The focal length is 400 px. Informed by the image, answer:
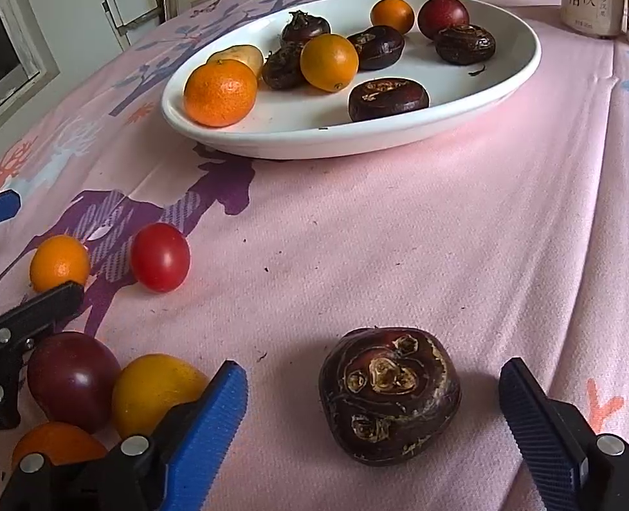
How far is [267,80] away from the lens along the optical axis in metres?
0.257

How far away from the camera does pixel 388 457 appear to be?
97mm

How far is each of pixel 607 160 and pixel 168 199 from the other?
0.242m

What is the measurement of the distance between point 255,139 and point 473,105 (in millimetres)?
97

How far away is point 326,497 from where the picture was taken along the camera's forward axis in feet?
0.336

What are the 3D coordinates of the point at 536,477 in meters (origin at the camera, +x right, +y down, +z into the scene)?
(0.051, 0.054, 0.073)

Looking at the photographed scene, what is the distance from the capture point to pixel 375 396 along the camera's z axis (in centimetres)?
10.0

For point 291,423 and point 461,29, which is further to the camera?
point 461,29

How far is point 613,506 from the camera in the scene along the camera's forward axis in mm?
43

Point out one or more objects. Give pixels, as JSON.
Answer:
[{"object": "water chestnut", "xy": [391, 395]}]

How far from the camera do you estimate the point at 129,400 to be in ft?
0.353

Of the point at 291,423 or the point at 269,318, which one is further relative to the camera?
the point at 269,318

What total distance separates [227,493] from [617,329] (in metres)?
0.143

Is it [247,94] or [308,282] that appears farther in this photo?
[247,94]

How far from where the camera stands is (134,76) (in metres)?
0.424

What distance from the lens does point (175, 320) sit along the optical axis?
164 millimetres

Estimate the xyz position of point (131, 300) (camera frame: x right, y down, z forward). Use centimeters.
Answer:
(-9.0, 2.1, 17.9)

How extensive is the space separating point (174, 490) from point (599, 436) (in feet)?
0.294
